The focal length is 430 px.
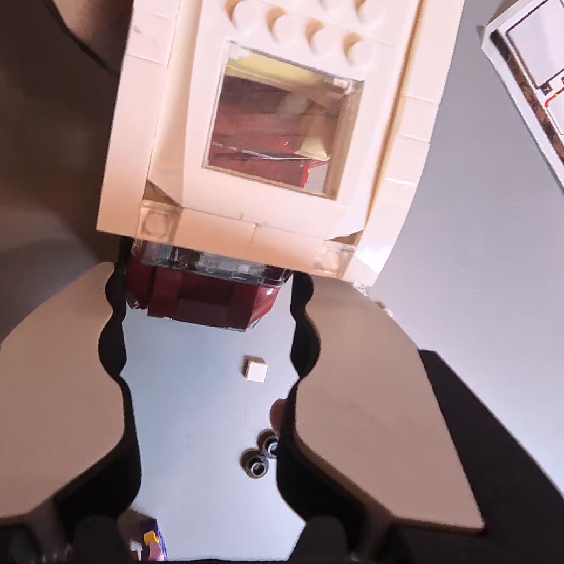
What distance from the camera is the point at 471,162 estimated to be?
0.204 m

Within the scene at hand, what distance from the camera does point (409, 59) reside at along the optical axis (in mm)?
98

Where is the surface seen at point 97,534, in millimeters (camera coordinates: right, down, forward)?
(-25, 34, 54)

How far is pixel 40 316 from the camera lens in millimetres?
93

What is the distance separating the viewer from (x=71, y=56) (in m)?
0.144

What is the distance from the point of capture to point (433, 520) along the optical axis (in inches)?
2.56

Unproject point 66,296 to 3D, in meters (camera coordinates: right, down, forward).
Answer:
(-0.055, 0.004, 0.100)

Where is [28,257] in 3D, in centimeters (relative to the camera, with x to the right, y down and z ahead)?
(-9.5, -0.9, 14.6)

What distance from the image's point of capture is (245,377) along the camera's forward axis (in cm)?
18.2

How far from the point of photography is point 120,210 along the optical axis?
0.084m

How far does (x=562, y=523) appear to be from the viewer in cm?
6.8

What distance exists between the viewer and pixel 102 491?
0.064 metres
